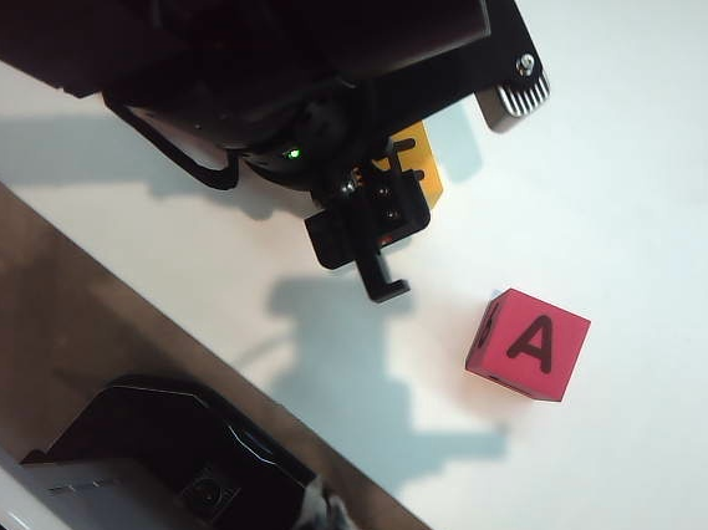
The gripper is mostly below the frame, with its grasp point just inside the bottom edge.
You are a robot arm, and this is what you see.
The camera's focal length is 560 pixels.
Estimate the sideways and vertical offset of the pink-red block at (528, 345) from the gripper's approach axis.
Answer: The gripper should go 9.0 cm right and 11.2 cm down.
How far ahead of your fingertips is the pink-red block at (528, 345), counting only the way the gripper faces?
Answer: Around 20.2 cm forward.
